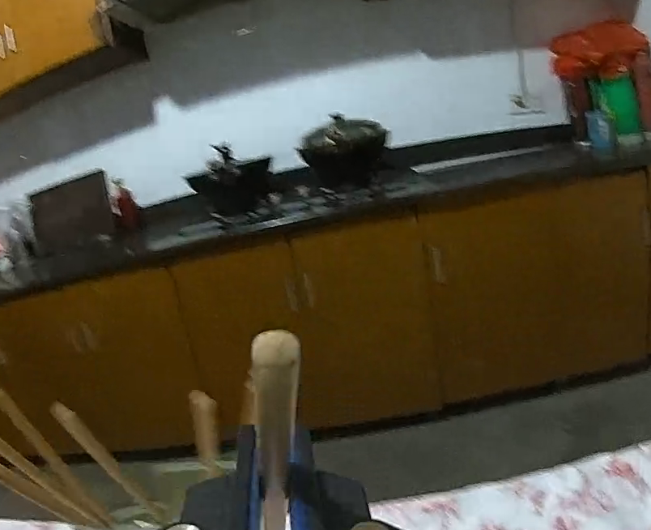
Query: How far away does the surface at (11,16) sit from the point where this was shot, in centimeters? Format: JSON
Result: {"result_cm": 144.0}
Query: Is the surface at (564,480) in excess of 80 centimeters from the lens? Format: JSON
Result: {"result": false}
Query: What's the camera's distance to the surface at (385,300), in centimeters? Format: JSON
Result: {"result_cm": 148.8}
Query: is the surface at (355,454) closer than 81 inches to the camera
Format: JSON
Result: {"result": true}
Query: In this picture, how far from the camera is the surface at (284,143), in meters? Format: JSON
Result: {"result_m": 1.934}
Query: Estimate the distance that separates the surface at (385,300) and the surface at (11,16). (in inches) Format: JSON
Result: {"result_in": 67.4}
